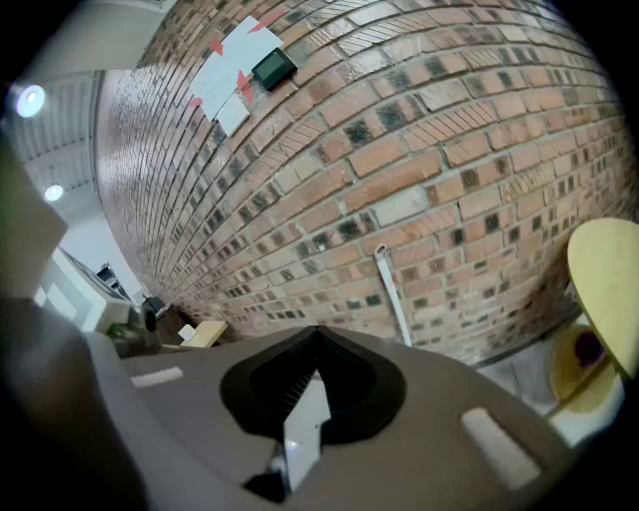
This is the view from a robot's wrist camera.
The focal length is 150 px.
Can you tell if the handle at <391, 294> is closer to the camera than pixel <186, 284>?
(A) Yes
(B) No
A
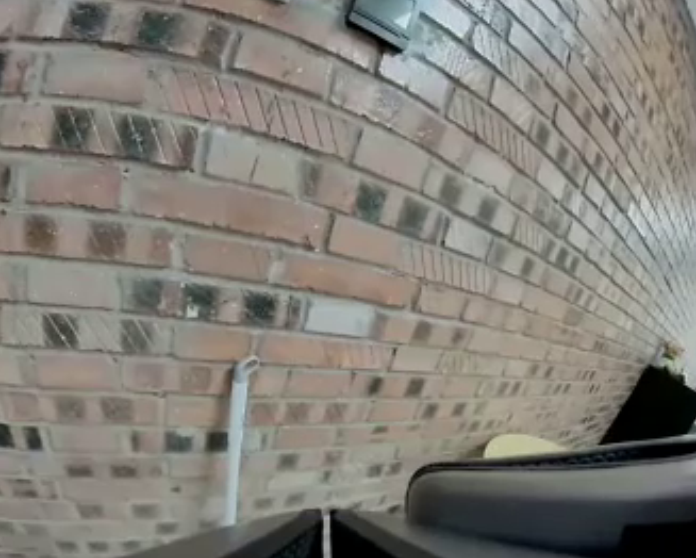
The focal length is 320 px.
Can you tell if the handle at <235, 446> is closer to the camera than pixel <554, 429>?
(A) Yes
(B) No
A
